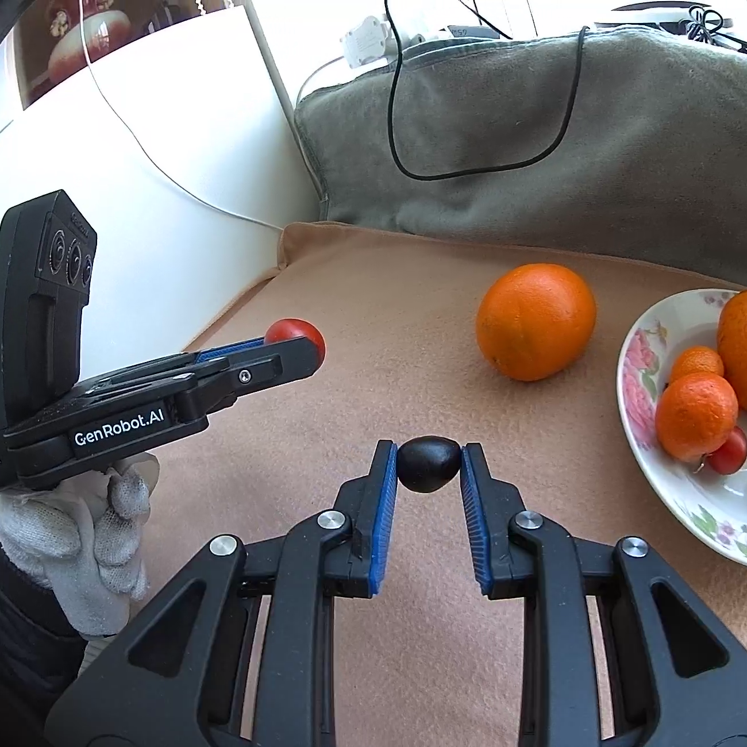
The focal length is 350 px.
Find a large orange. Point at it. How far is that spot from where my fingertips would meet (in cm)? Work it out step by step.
Where the fingertips would meet: at (427, 461), depth: about 12.9 cm
Large orange: at (535, 317), depth: about 17.3 cm
Forward = object depth - fingertip depth = 17.3 - 12.9 = 4.4 cm
Right of the fingertips: about 5.5 cm
Down from the fingertips: about -6.0 cm
Distance = sqrt(forward^2 + right^2 + down^2) = sqrt(4.4^2 + 5.5^2 + (-6.0)^2) = 9.3 cm
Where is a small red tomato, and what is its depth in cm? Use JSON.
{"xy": [286, 328], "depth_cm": 16.0}
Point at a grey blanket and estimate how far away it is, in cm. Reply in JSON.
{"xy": [695, 157], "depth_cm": 14.2}
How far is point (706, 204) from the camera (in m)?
0.16
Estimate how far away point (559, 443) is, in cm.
17.2
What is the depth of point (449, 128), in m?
0.24
